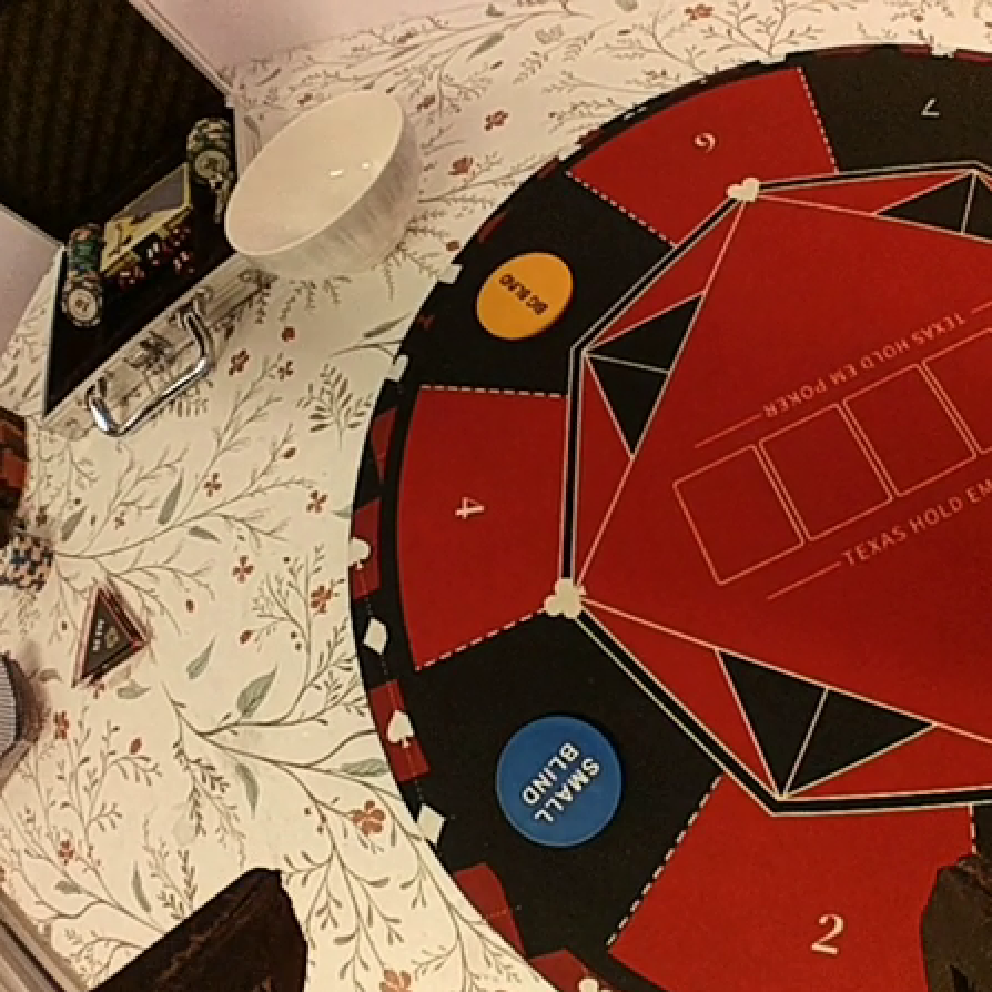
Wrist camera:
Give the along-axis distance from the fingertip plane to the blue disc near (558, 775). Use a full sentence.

Along the gripper's pointing direction, the blue disc near (558, 775) lies ahead of the fingertips by 0.141 meters.

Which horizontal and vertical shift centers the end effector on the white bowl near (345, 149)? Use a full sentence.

To line the gripper up with the white bowl near (345, 149), it should move 0.147 meters to the left and 0.122 meters up.

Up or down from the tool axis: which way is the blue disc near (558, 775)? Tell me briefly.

You'd move down.

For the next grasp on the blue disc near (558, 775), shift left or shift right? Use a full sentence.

Horizontally, the blue disc near (558, 775) is offset from the gripper to the left.

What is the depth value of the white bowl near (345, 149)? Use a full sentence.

The camera is separated from the white bowl near (345, 149) by 0.378 meters.

